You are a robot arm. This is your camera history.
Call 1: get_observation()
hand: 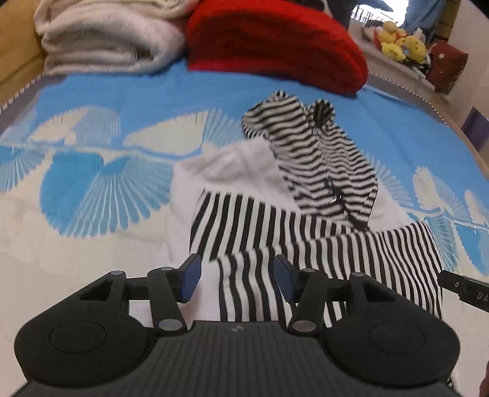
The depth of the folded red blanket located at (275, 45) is 511 mm.
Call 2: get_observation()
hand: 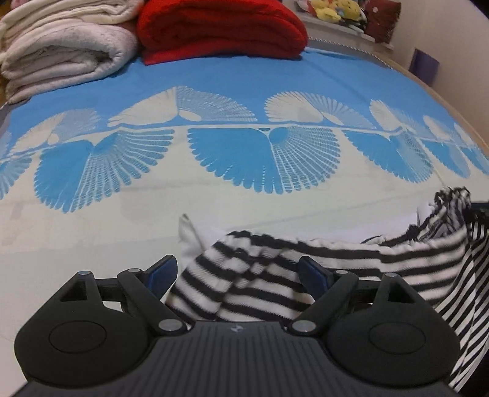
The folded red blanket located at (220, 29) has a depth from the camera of 535 mm.
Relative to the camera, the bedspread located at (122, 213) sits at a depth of 236 mm.
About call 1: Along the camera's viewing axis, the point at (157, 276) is 91 mm out.
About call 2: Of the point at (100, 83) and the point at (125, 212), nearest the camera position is the point at (125, 212).
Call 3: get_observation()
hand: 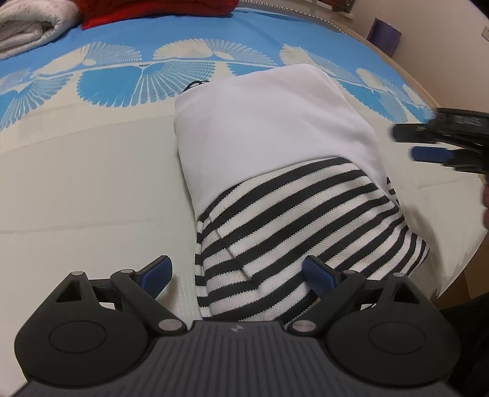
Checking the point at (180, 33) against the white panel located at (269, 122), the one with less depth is the white panel located at (269, 122).
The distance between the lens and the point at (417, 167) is 362 mm.
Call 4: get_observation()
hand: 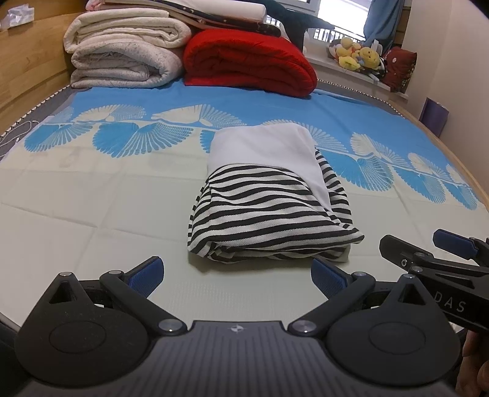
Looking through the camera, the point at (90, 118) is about 563 mm away.
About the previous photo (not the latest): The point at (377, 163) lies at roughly 188 mm from the camera.
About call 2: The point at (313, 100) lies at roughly 459 mm from the camera.
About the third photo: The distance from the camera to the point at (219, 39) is 481 mm.
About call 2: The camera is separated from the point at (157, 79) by 480 mm.
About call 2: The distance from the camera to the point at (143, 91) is 431 mm.
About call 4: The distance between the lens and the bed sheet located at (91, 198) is 348 mm.
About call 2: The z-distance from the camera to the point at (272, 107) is 415 mm.
